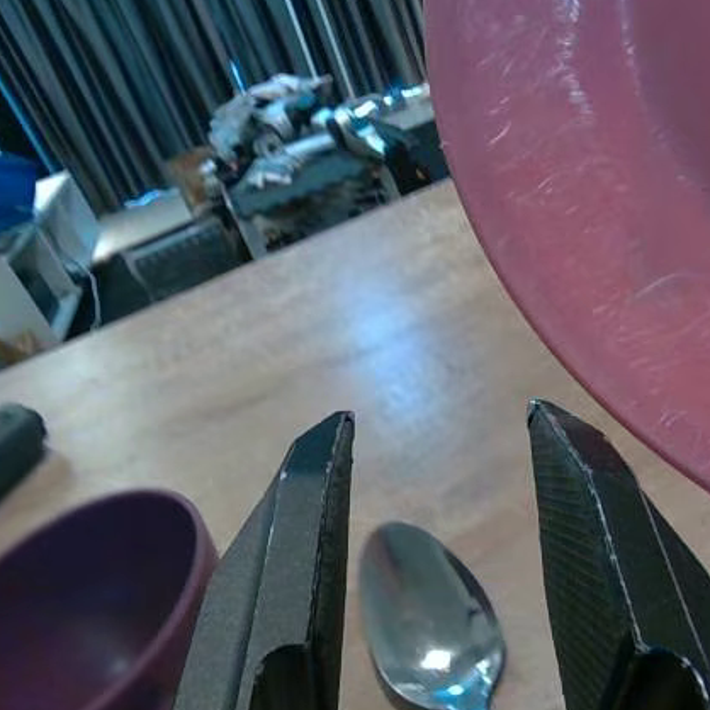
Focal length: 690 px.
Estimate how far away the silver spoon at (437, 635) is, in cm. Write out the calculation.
Actual span: about 4.4 cm
Edges: (364, 635), (503, 635)
Span in pixels = 503 - 364 = 139 px
Distance from the camera = focal length * actual span / span in pixels = 690 * 4.4 / 139 = 21.8 cm
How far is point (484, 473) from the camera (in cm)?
27.6
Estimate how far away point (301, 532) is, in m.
0.077
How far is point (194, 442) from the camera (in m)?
0.381
